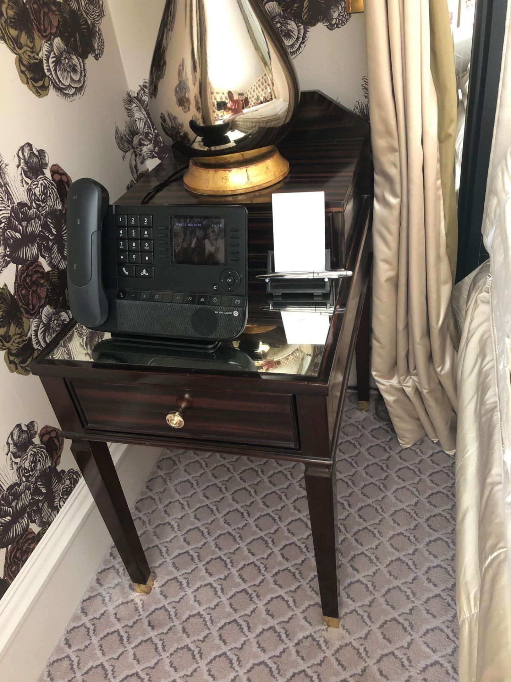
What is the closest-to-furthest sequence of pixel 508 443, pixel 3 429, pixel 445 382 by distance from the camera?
pixel 508 443
pixel 3 429
pixel 445 382

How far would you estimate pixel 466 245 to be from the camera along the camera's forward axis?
1.29m

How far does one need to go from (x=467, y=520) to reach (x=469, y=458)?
11cm

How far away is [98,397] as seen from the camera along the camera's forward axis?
0.90 m

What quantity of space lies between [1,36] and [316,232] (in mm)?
645

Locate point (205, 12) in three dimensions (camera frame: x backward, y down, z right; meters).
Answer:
(-0.83, -0.50, -0.08)

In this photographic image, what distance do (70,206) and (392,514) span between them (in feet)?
3.22

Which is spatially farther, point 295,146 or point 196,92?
point 295,146

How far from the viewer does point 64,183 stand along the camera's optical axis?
1.13 meters

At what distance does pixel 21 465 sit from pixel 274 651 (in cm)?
62

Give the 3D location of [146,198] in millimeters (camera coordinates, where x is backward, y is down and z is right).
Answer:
(-1015, -264, -203)

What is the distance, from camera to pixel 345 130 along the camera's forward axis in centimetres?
119

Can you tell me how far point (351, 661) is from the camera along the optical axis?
105cm

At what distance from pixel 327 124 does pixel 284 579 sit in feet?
3.29

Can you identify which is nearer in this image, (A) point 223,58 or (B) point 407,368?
(A) point 223,58

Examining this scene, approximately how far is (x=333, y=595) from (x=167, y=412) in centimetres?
49

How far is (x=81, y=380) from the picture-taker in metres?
0.88

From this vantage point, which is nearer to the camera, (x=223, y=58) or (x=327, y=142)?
(x=223, y=58)

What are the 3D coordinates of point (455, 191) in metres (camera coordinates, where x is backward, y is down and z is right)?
(-1.14, -0.31, 0.42)

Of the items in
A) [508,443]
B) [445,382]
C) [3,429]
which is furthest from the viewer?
[445,382]

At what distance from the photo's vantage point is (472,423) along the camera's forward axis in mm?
1012

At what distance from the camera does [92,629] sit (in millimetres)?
1171

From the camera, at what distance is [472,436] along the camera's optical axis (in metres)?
0.99
